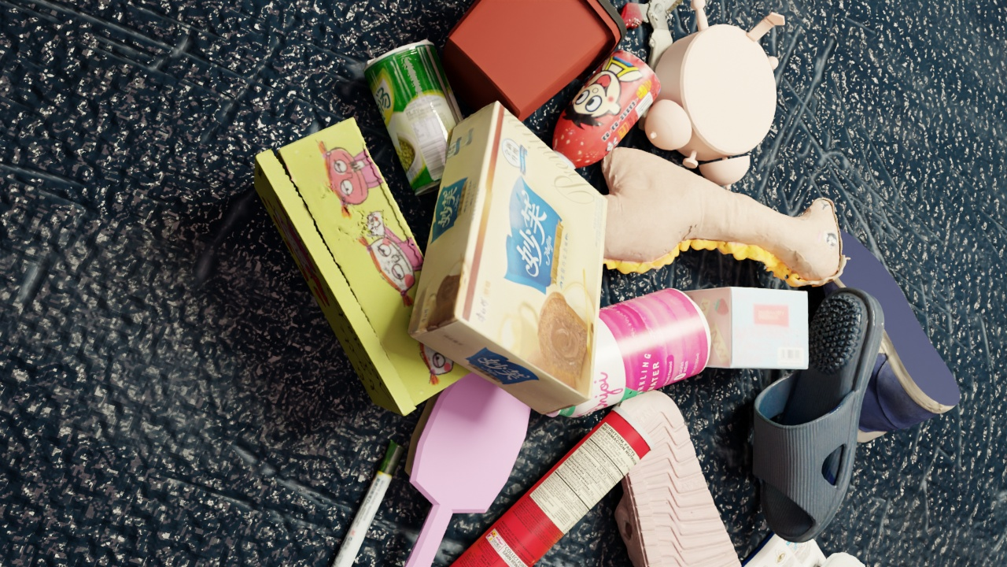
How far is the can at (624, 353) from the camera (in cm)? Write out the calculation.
Edge pixels: (547, 415), (709, 357)
True size across the view: about 16.1 cm
Apparent size = sqrt((709 - 547)^2 + (415 - 357)^2) = 172 px
Focal length: about 720 px
Depth = focal length * true size / apparent size = 720 * 16.1 / 172 = 67.4 cm
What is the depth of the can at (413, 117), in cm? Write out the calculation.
Edge pixels: (385, 52), (438, 185)
True size across the view: about 12.6 cm
Apparent size = sqrt((438 - 385)^2 + (185 - 52)^2) = 143 px
Depth = focal length * true size / apparent size = 720 * 12.6 / 143 = 63.4 cm
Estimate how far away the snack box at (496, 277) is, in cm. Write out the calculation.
Edge pixels: (494, 103), (547, 412)
True size across the view: about 25.5 cm
Apparent size = sqrt((547 - 494)^2 + (412 - 103)^2) = 314 px
Depth = focal length * true size / apparent size = 720 * 25.5 / 314 = 58.5 cm
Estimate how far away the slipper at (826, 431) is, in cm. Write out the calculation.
Edge pixels: (843, 287), (785, 540)
True size across the view: about 26.1 cm
Apparent size = sqrt((843 - 785)^2 + (540 - 287)^2) = 260 px
Depth = focal length * true size / apparent size = 720 * 26.1 / 260 = 72.3 cm
